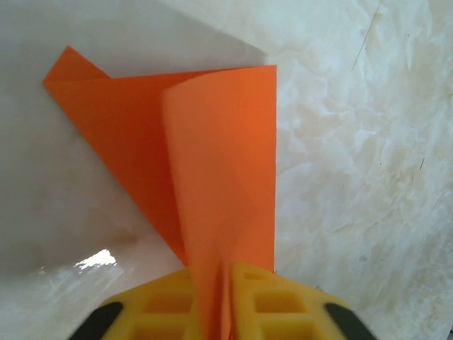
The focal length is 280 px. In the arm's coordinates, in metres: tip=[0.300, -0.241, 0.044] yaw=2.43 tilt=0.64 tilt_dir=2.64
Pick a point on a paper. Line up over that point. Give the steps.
Paper: at (186, 139)
Going straight down, the gripper lands at: (183, 236)
Offset right in the image ≈ -0.001 m
Offset up in the image ≈ 0.043 m
Image right, in the arm's axes = (cos(yaw), sin(yaw)) = (cos(2.43), sin(2.43)) = (-0.757, 0.653)
Image up, in the arm's axes = (-sin(yaw), cos(yaw)) = (-0.653, -0.757)
Move = offset right × image right + offset up × image up = -0.001 × (-0.757, 0.653) + 0.043 × (-0.653, -0.757) = (-0.027, -0.033) m
Target = tip + move = (0.300, -0.241) + (-0.027, -0.033) = (0.273, -0.274) m
Distance to move = √((-0.027)² + (-0.033)²) = 0.043 m
Lined up before moving (within 0.02 m)? 0.043 ≥ 0.02, so no
